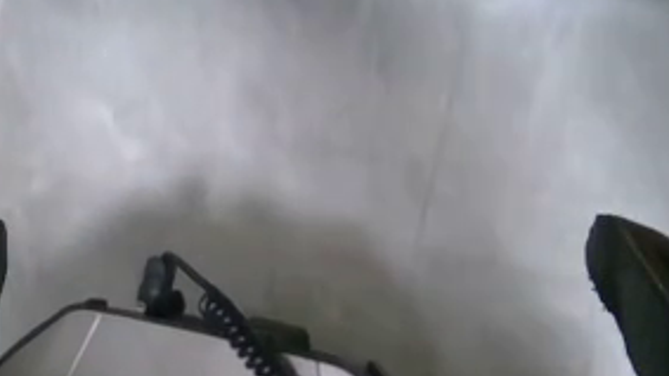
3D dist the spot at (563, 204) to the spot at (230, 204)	338 mm.
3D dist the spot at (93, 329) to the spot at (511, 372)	397 mm.
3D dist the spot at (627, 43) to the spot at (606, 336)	276 mm.
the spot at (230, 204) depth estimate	842 mm.
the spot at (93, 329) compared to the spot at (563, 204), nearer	The spot at (93, 329).
